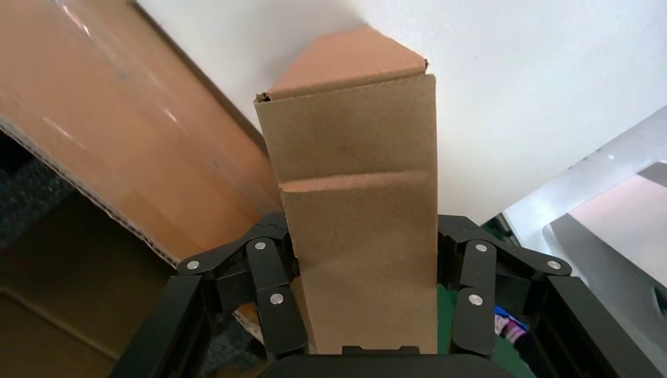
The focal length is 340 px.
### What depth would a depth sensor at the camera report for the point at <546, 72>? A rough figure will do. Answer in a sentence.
I'd estimate 198 mm.

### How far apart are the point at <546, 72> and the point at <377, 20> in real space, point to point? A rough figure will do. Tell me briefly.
Somewhere around 104 mm.

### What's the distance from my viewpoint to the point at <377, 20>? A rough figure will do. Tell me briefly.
Around 183 mm.

